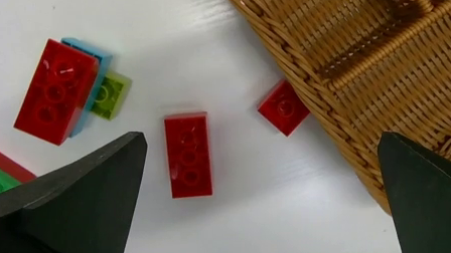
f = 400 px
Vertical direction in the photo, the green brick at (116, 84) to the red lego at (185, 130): down.
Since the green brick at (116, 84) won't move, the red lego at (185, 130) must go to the left in the image to meet it.
